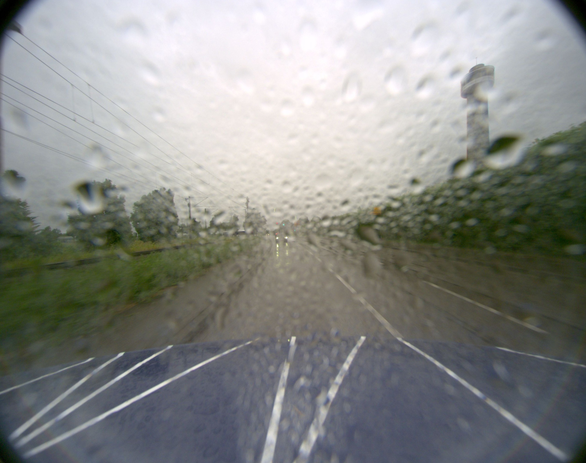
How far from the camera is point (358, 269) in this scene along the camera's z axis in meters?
8.49

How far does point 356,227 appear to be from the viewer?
2938cm

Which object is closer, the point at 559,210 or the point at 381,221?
the point at 559,210

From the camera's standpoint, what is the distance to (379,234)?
22.5 meters

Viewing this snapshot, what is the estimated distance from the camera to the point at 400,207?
17692mm

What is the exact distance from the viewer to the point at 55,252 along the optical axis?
1204 cm

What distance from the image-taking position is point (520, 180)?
26.8 ft

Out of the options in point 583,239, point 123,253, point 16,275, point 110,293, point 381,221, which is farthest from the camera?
point 381,221

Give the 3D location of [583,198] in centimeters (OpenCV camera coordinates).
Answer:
(857, -105, 609)

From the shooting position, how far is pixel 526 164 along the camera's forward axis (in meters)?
7.60

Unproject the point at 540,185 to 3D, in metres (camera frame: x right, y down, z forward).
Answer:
(8.58, -1.67, 7.17)

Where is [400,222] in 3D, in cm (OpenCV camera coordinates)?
(936, -103, 1819)

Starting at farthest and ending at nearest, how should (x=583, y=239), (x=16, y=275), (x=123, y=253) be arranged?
(x=123, y=253) > (x=16, y=275) > (x=583, y=239)

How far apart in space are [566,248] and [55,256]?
23864 millimetres

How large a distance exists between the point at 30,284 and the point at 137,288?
158 cm

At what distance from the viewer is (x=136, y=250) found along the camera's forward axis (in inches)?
738

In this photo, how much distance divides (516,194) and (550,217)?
1.42m

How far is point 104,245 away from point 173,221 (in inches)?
482

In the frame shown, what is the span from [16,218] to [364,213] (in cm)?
2978

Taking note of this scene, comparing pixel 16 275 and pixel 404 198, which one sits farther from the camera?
pixel 404 198

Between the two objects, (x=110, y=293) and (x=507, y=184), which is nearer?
(x=110, y=293)

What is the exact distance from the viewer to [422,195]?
14338 mm

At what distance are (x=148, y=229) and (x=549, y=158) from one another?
39.0 m
